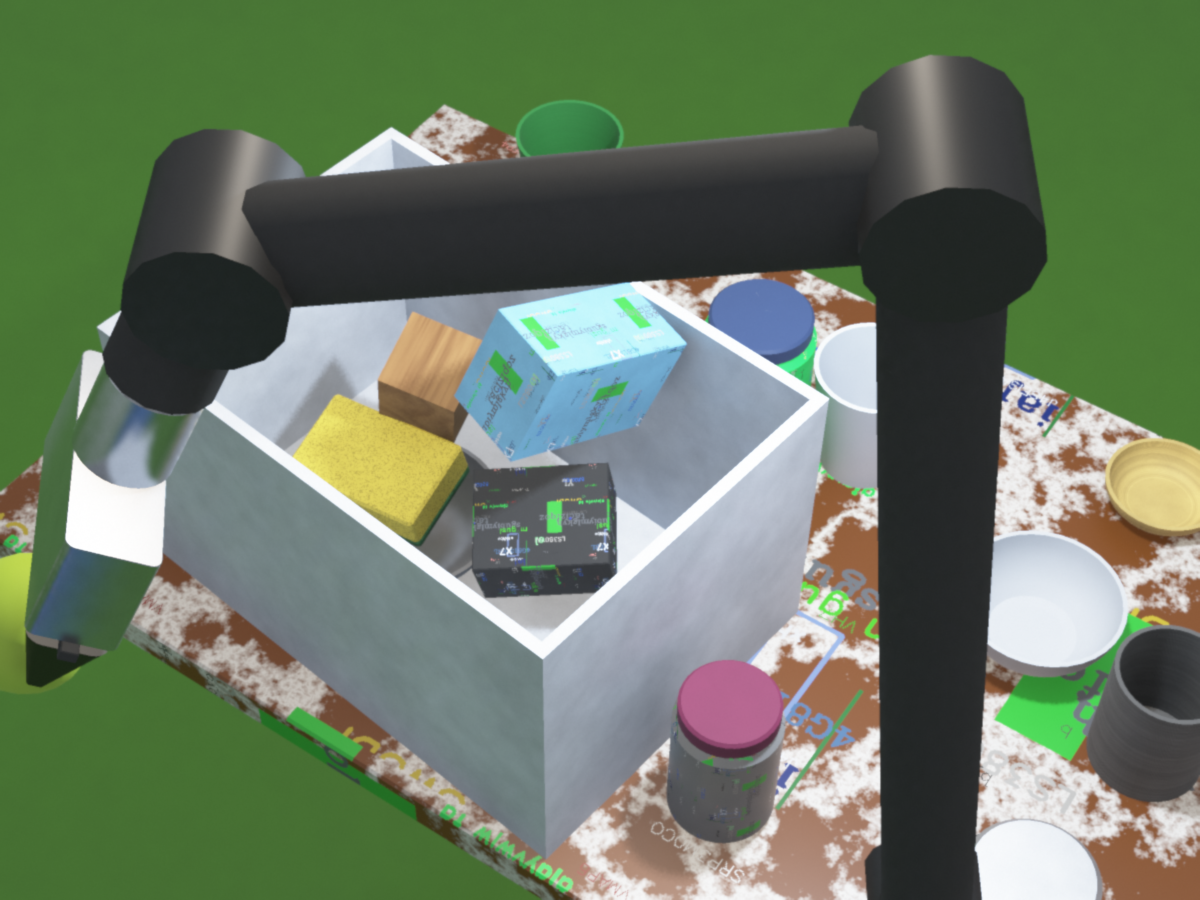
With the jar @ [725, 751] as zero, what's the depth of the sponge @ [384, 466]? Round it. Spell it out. Eighteen centimetres.
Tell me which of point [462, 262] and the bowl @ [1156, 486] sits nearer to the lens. Point [462, 262].
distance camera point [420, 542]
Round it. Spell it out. One hundred thirty-eight centimetres.
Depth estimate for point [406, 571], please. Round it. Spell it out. One hundred seventeen centimetres.
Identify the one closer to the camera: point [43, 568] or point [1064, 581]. Point [43, 568].
